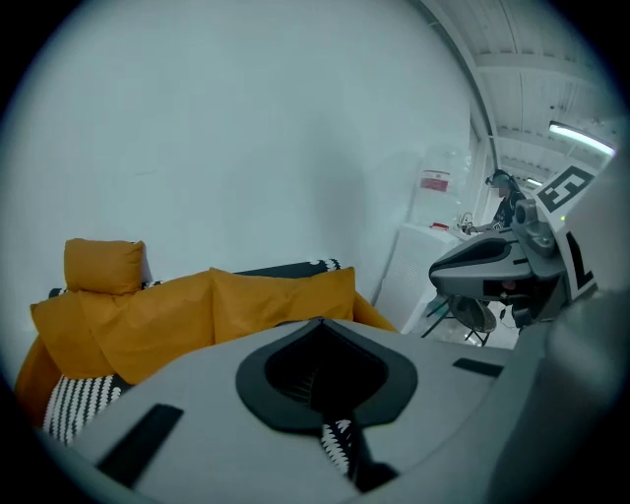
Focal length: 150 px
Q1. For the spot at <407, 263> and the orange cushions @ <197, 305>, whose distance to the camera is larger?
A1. the spot at <407, 263>

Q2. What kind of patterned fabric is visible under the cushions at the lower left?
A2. A black-and-white patterned fabric is under the cushions.

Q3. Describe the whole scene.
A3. A wide fisheye view shows a grey device in the foreground, with a cushioned sofa in front of a plain wall. On the right is another grey device bearing printed markings, and a person is in the background beyond it.

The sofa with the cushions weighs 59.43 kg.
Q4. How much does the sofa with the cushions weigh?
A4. The sofa with the cushions weighs 59.43 kg.

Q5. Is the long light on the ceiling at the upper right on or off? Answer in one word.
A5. On

